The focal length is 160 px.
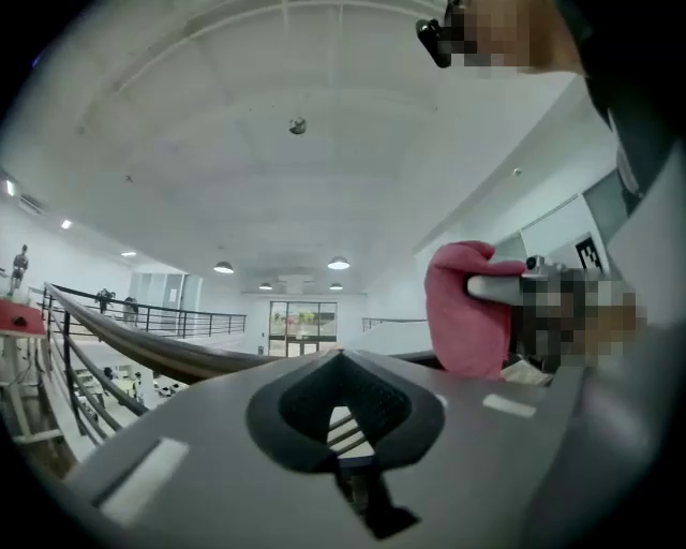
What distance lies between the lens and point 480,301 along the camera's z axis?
134 mm

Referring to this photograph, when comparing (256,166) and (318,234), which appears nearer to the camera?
(256,166)

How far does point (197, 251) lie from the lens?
12.398 feet

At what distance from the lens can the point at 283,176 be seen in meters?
2.64

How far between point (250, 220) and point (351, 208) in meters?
2.51

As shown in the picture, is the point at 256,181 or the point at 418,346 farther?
the point at 256,181

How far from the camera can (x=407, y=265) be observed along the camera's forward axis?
3215 mm

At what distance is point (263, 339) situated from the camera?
6446 millimetres

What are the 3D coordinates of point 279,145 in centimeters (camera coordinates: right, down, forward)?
(-93.9, -199.4, 204.3)

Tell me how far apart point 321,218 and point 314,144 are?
186.1cm

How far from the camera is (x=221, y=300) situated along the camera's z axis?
516.2cm

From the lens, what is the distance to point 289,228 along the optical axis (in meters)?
4.16

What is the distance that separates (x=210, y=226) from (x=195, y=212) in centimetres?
55.8

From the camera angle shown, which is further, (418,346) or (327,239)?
(327,239)

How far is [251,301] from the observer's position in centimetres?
680.9

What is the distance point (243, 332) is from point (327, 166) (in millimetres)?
7158

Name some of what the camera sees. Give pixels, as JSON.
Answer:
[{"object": "cloth", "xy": [467, 312]}, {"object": "handrail", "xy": [140, 346]}]

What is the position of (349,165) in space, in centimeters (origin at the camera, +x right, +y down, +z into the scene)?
(17.8, -185.9, 248.7)
